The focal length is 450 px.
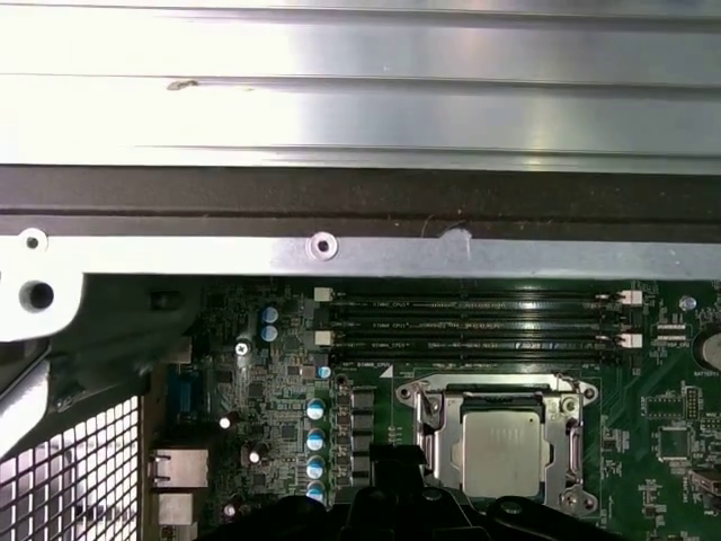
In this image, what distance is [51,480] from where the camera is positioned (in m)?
0.132

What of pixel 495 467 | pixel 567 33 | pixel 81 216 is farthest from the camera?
pixel 567 33

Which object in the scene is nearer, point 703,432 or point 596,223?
point 596,223

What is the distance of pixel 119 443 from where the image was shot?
17.1cm

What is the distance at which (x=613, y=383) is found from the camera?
22.7cm

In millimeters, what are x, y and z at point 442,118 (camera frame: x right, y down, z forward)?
(48, -92, 260)

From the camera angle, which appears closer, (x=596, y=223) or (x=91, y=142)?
(x=596, y=223)

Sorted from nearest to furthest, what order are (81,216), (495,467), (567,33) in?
(81,216) → (495,467) → (567,33)

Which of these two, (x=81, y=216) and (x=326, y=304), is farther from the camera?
(x=326, y=304)

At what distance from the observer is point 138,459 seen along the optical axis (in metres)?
0.185

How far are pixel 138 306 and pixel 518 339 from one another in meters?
0.175

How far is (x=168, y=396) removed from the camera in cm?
21.0

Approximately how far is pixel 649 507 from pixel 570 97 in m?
0.227

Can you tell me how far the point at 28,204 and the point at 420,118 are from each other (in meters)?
0.221

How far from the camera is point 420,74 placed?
25.6 centimetres

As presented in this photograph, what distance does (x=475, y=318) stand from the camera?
0.224 metres

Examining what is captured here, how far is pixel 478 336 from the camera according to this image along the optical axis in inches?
8.84

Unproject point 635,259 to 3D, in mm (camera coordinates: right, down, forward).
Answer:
(49, -3, 78)

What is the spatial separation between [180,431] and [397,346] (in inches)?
4.41

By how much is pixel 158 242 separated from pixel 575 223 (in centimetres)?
7.3

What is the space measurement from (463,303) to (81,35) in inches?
10.25

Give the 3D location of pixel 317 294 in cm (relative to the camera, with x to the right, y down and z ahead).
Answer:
(-2.0, 0.8, 20.7)

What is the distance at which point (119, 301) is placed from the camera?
115 mm
